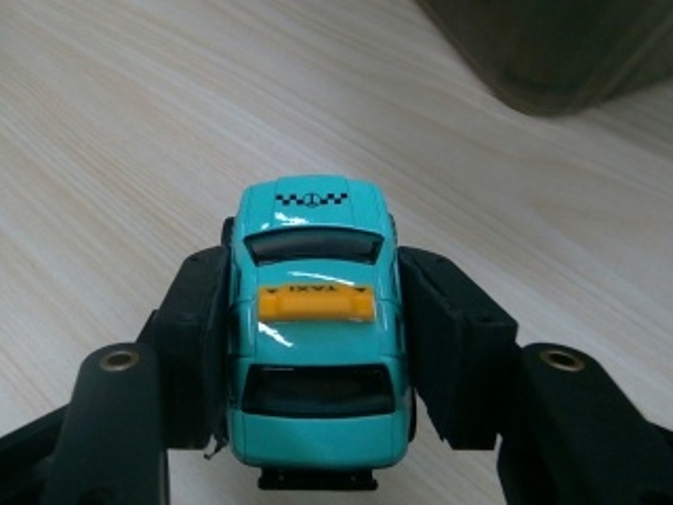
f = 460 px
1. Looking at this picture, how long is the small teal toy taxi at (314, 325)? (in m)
0.057
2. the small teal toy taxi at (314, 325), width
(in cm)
3.2
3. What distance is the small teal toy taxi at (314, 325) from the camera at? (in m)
0.081
